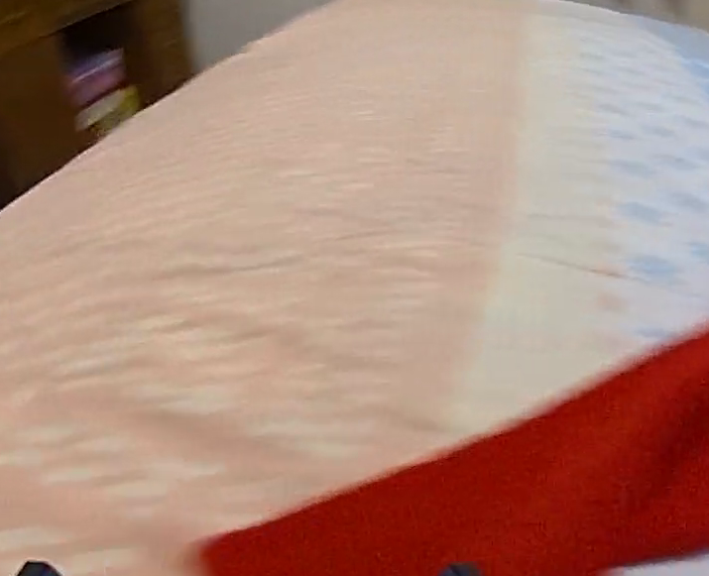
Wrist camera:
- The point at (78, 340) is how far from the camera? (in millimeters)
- roughly 242 millimeters
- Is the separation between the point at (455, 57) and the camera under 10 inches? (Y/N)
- N
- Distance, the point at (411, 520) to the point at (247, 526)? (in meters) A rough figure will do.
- roughly 0.05 meters
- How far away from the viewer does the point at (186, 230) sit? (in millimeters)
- roughly 324 millimeters
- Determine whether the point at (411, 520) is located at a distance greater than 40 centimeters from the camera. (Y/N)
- N
